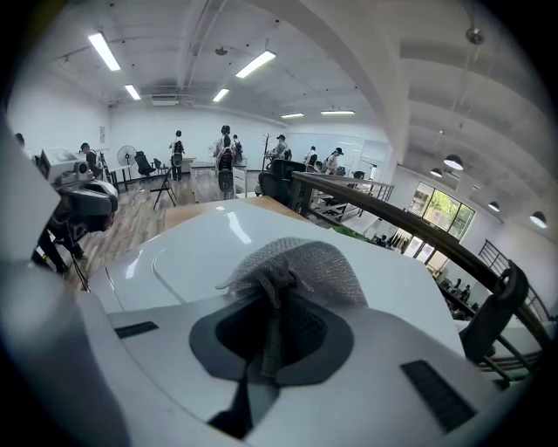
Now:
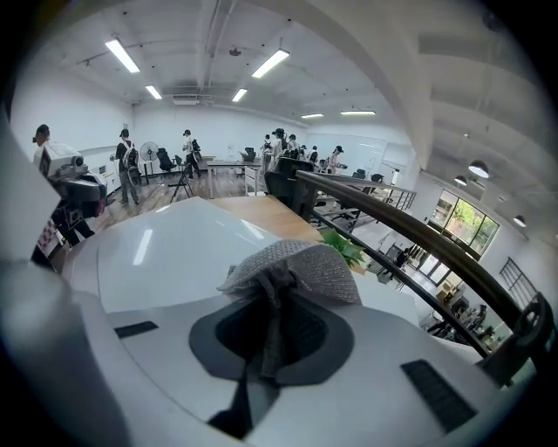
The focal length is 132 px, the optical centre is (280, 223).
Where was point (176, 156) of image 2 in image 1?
[155, 159]
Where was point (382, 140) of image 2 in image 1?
[360, 138]
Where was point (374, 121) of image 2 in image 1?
[353, 120]
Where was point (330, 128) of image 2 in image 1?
[309, 128]
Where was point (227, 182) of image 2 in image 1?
[209, 184]
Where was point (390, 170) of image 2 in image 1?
[368, 166]
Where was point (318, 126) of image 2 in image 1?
[298, 125]
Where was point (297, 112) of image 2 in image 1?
[277, 111]
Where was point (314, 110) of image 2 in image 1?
[294, 110]
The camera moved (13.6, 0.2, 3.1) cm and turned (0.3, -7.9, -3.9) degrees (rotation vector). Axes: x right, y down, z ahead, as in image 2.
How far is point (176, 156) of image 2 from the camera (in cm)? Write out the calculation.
In image 1: (155, 159)
Lens distortion: too large to triangulate
Depth by eye ≈ 393.0 cm
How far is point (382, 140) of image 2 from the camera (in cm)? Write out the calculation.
In image 1: (360, 138)
Lens distortion: too large to triangulate
Depth by eye ≈ 341.4 cm
